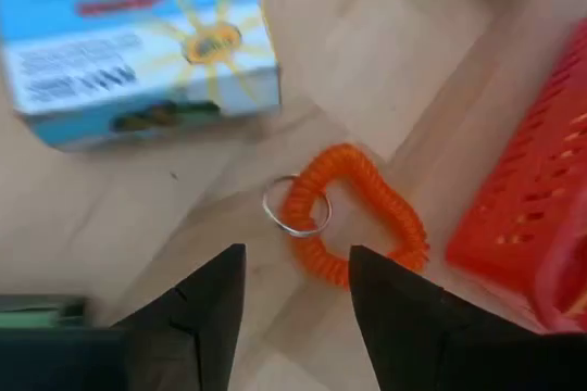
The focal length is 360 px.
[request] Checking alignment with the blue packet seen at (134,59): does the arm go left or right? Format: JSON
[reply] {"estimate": "left"}
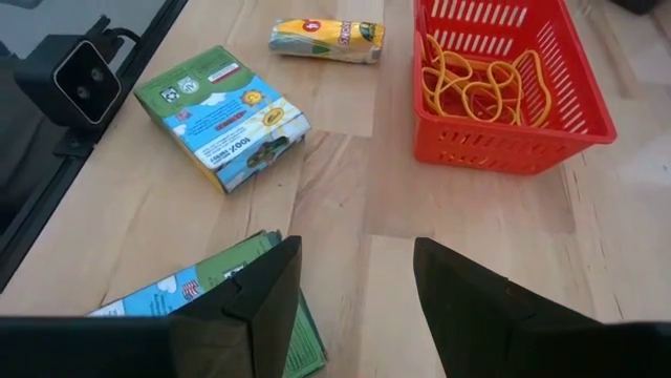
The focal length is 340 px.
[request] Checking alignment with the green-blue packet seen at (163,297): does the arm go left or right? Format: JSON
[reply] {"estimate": "left"}
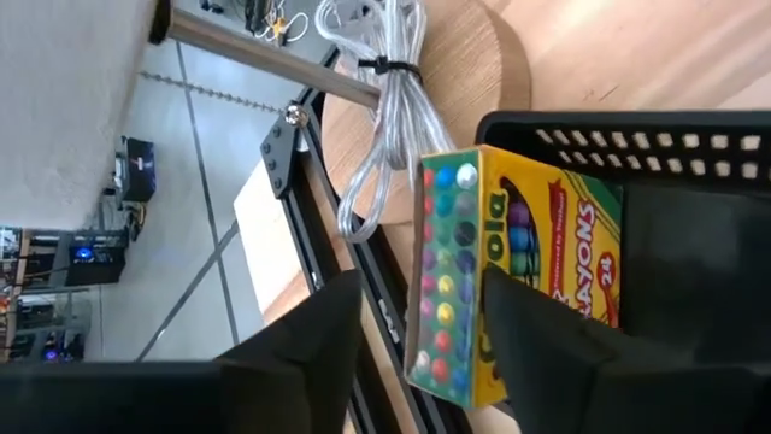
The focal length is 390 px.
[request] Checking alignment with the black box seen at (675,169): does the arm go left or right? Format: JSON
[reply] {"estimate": "right"}
